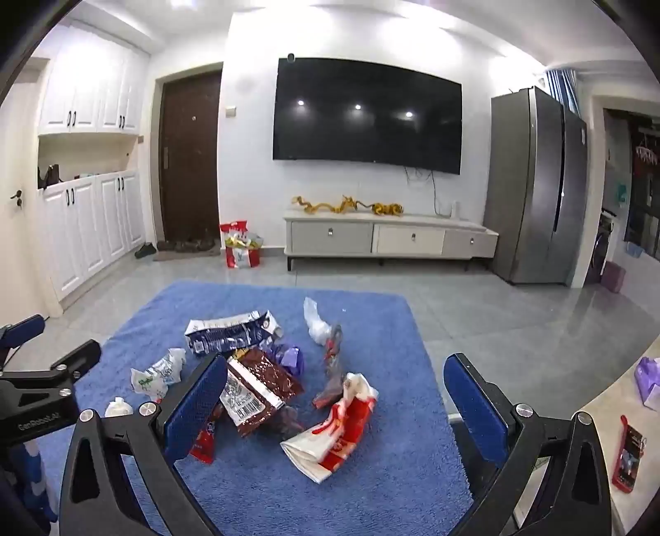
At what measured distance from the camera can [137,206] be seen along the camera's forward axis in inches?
81.38

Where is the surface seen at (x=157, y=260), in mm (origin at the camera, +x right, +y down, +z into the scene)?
(-1723, -206, 2034)

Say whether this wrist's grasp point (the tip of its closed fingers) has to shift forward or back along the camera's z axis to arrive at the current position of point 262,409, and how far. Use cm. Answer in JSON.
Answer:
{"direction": "forward", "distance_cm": 9.0}

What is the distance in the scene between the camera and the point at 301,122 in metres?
1.60

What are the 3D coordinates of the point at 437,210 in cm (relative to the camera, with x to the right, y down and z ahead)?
(88.5, -62.2, 203.4)

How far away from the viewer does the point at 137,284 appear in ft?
5.18

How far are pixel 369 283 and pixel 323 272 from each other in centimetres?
36.6

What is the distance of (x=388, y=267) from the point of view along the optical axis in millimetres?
1989

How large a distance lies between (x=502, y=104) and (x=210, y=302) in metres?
2.64

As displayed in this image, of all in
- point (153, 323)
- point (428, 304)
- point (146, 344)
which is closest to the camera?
point (146, 344)

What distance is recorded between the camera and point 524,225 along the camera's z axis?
1596mm

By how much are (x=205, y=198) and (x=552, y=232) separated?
3.38 m

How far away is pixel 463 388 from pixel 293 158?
1.93m

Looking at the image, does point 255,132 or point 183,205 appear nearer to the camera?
point 255,132

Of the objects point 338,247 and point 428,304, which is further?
point 338,247

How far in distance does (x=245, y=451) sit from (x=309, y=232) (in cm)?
161.1

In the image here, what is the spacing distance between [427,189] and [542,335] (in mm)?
1453

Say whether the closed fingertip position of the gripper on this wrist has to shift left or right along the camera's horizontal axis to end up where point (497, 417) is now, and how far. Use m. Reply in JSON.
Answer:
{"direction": "right", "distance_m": 0.052}

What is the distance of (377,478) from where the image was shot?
0.19 metres

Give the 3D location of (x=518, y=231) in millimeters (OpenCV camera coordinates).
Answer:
(1509, -415, 1670)

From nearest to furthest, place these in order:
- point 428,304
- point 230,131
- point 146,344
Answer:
1. point 146,344
2. point 428,304
3. point 230,131

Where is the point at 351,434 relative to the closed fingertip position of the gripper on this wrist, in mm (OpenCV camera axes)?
(15, 113, 88)

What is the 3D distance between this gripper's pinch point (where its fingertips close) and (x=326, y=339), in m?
0.24

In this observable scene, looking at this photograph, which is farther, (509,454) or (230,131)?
(230,131)

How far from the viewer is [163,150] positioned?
2105 millimetres

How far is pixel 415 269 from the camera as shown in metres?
1.99

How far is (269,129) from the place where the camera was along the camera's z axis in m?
1.66
